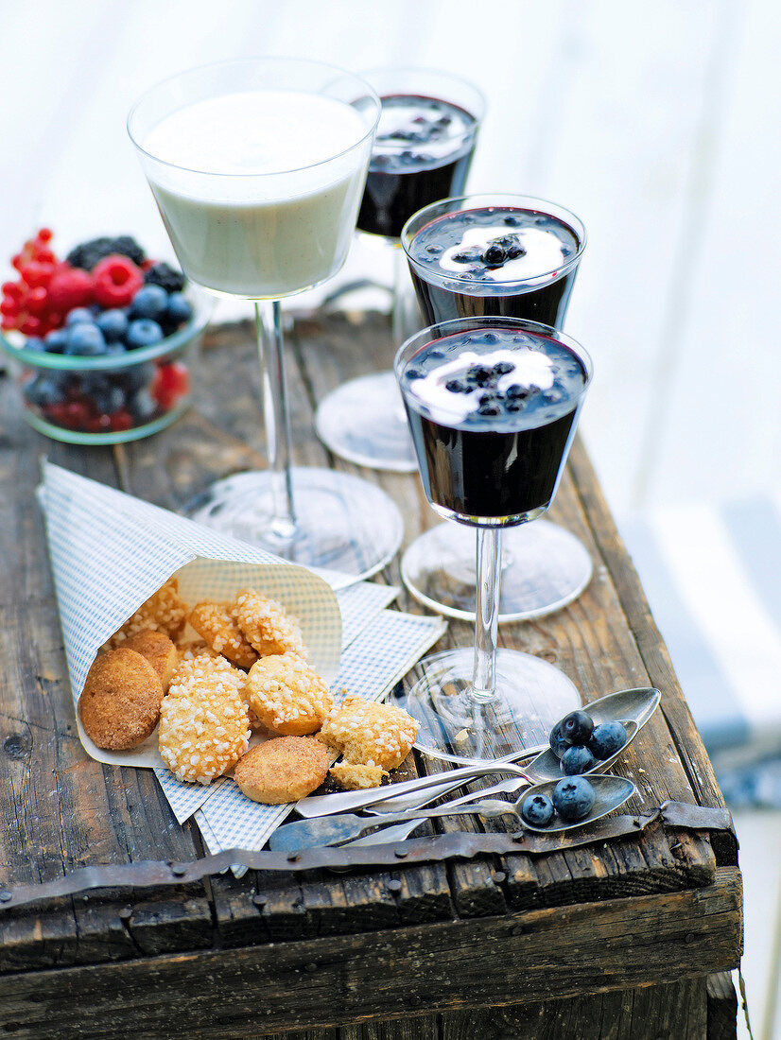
Ignore everything else; how wide is the crumbly cookie located at (x=204, y=719)? Answer in millimetres. Just the number.
Answer: 31
What's the end-to-end length of the dark berry dessert in glass located at (x=489, y=491)? Answer in millimetres. Just the number.
Answer: 148
Give your best guess for how wide the white paper wrapper located at (x=143, y=562) is. Answer in millimetres. Just the number.
Answer: 97
